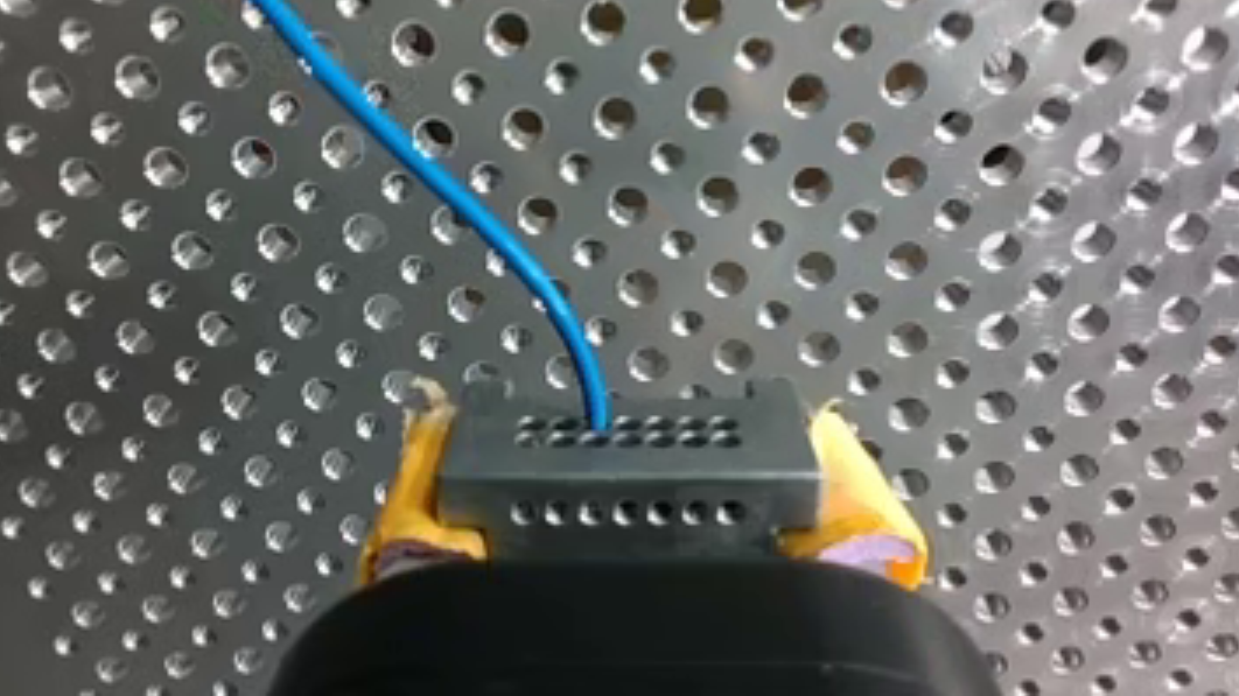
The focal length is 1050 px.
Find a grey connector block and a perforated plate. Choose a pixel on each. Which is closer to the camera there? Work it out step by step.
Grey connector block: at (673, 487), depth ≈ 10.9 cm
Perforated plate: at (890, 113), depth ≈ 22.3 cm
Comparison: 10.9 < 22.3
Answer: grey connector block
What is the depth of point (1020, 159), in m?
0.23
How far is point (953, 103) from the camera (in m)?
0.22
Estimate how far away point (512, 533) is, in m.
0.11
